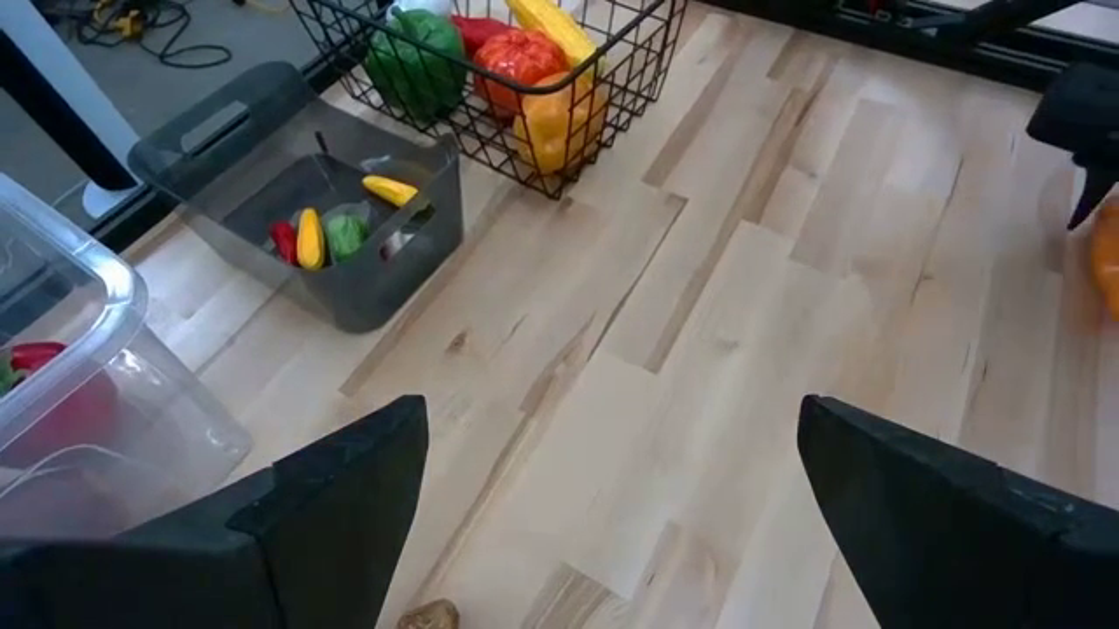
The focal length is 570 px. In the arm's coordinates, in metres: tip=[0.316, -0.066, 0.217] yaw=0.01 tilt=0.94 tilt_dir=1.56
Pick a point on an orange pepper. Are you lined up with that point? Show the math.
Orange pepper: at (556, 130)
Going straight down, the gripper lands at: (573, 595)
Error right in the picture ~ -0.011 m
Error up in the picture ~ 0.304 m
Picture right, in the arm's axes = (cos(yaw), sin(yaw)) = (cos(0.01), sin(0.01)) = (1.000, 0.010)
Picture up, in the arm's axes = (-sin(yaw), cos(yaw)) = (-0.010, 1.000)
Move = error right * picture right + error up * picture up = -0.011 * (1.000, 0.010) + 0.304 * (-0.010, 1.000) = (-0.014, 0.304) m
Goal = tip + move = (0.316, -0.066) + (-0.014, 0.304) = (0.302, 0.238) m
Distance to move = sqrt((-0.014)**2 + 0.304**2) = 0.304 m
Lined up (within 0.02 m)? 0.304 >= 0.02, so no
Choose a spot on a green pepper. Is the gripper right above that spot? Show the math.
Green pepper: at (417, 79)
Going straight down, the gripper lands at: (573, 595)
Error right in the picture ~ -0.124 m
Error up in the picture ~ 0.372 m
Picture right, in the arm's axes = (cos(yaw), sin(yaw)) = (cos(0.01), sin(0.01)) = (1.000, 0.010)
Picture up, in the arm's axes = (-sin(yaw), cos(yaw)) = (-0.010, 1.000)
Move = error right * picture right + error up * picture up = -0.124 * (1.000, 0.010) + 0.372 * (-0.010, 1.000) = (-0.128, 0.371) m
Goal = tip + move = (0.316, -0.066) + (-0.128, 0.371) = (0.188, 0.305) m
Distance to move = sqrt((-0.128)**2 + 0.371**2) = 0.392 m
Lined up (within 0.02 m)? 0.392 >= 0.02, so no
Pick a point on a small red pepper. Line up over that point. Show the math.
Small red pepper: at (282, 233)
Going straight down, the gripper lands at: (573, 595)
Error right in the picture ~ -0.214 m
Error up in the picture ~ 0.243 m
Picture right, in the arm's axes = (cos(yaw), sin(yaw)) = (cos(0.01), sin(0.01)) = (1.000, 0.010)
Picture up, in the arm's axes = (-sin(yaw), cos(yaw)) = (-0.010, 1.000)
Move = error right * picture right + error up * picture up = -0.214 * (1.000, 0.010) + 0.243 * (-0.010, 1.000) = (-0.216, 0.241) m
Goal = tip + move = (0.316, -0.066) + (-0.216, 0.241) = (0.100, 0.175) m
Distance to move = sqrt((-0.216)**2 + 0.241**2) = 0.324 m
Lined up before the move (within 0.02 m)? 0.324 >= 0.02, so no
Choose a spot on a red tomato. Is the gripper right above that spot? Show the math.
Red tomato: at (518, 55)
Going straight down, the gripper lands at: (573, 595)
Error right in the picture ~ -0.042 m
Error up in the picture ~ 0.390 m
Picture right, in the arm's axes = (cos(yaw), sin(yaw)) = (cos(0.01), sin(0.01)) = (1.000, 0.010)
Picture up, in the arm's axes = (-sin(yaw), cos(yaw)) = (-0.010, 1.000)
Move = error right * picture right + error up * picture up = -0.042 * (1.000, 0.010) + 0.390 * (-0.010, 1.000) = (-0.046, 0.390) m
Goal = tip + move = (0.316, -0.066) + (-0.046, 0.390) = (0.270, 0.324) m
Distance to move = sqrt((-0.046)**2 + 0.390**2) = 0.393 m
Lined up (within 0.02 m)? 0.393 >= 0.02, so no
